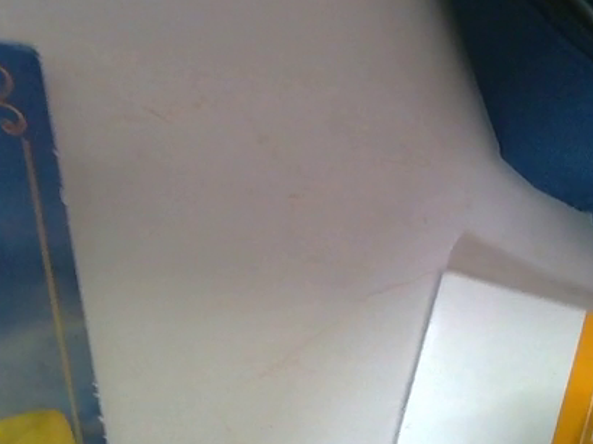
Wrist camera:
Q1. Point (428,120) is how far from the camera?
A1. roughly 0.209 meters

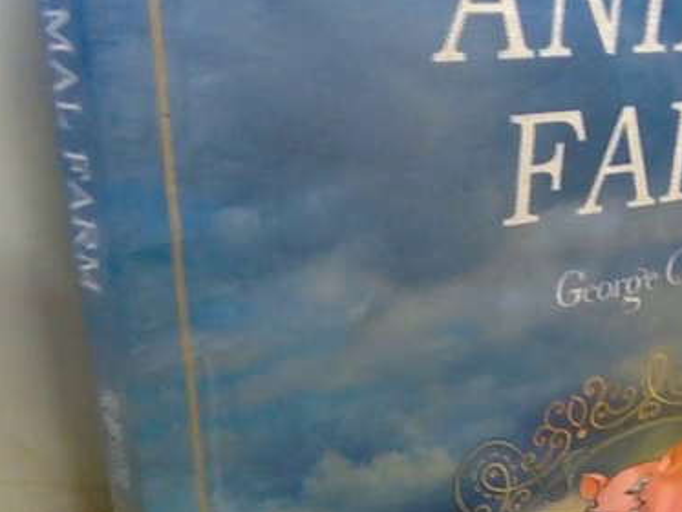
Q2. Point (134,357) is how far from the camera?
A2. roughly 0.069 meters

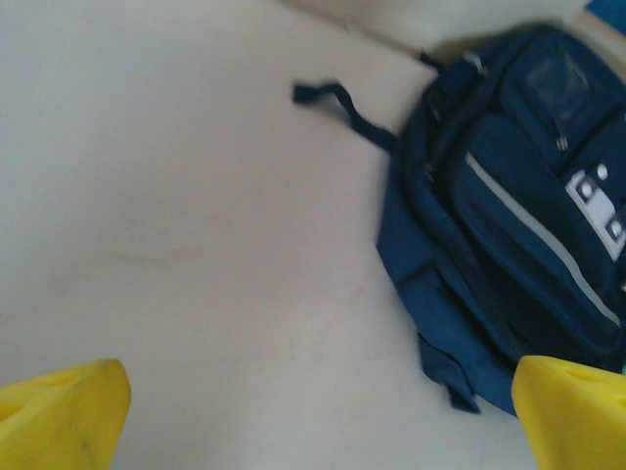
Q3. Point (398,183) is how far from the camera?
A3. roughly 0.350 meters

